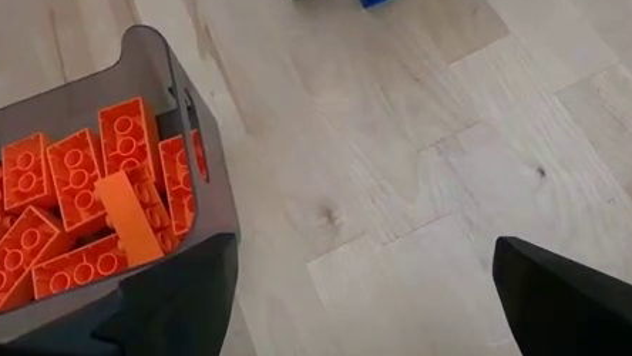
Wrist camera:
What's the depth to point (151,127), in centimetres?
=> 30.9 cm.
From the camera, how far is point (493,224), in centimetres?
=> 26.9 cm.
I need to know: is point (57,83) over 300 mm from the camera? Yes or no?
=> Yes.
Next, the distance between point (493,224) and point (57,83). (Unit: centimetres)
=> 33.9 cm.
